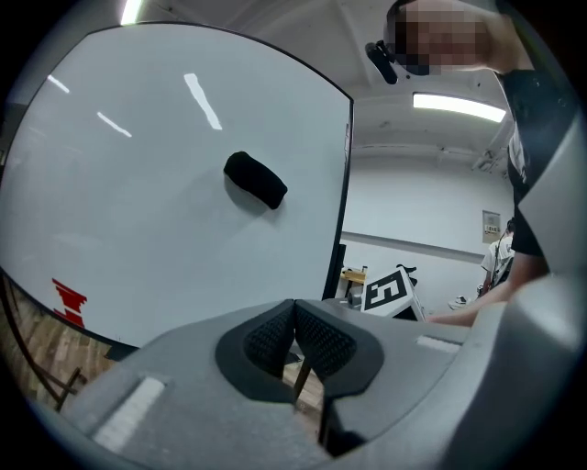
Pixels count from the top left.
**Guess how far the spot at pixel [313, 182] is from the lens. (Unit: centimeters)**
Approx. 33.0 cm

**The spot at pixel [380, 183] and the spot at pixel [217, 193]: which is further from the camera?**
The spot at pixel [380, 183]

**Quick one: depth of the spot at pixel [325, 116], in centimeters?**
Approx. 34.2 cm

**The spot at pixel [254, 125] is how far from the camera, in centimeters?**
Approx. 24.9 cm

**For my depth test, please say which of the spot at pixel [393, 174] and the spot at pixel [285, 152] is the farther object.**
The spot at pixel [393, 174]

